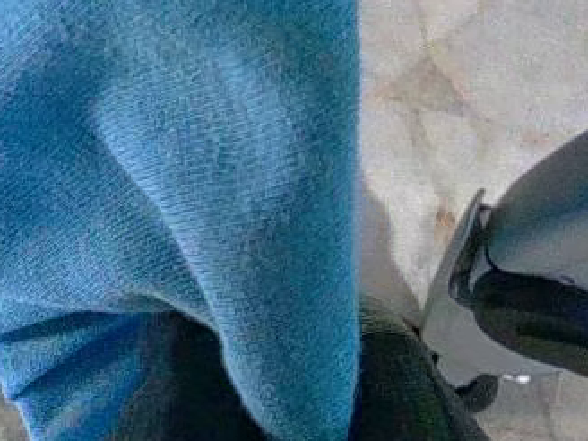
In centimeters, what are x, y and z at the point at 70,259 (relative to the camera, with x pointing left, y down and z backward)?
(2.4, 0.4, -7.6)

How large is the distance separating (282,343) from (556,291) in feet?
1.119

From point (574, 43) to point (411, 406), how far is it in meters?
0.901

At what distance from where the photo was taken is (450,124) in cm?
81.0

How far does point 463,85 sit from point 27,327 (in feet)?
2.557

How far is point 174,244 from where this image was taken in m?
0.066

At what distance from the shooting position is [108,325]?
9.7 centimetres

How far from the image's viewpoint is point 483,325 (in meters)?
0.405

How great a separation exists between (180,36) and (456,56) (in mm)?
818

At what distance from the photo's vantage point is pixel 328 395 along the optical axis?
6.3 centimetres

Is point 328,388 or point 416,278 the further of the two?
point 416,278

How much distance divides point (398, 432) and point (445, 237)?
720 millimetres

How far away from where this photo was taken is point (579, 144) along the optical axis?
353 mm

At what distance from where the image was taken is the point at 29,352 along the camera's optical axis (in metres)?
0.104

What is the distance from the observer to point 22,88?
6.7 centimetres

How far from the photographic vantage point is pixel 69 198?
0.237 ft

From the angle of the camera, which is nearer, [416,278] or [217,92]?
[217,92]

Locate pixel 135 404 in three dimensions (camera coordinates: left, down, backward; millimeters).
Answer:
(14, 17, -64)

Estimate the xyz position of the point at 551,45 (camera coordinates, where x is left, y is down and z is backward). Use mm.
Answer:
(-295, -201, -872)

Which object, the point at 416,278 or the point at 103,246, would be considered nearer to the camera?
the point at 103,246

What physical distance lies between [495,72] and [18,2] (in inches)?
32.72
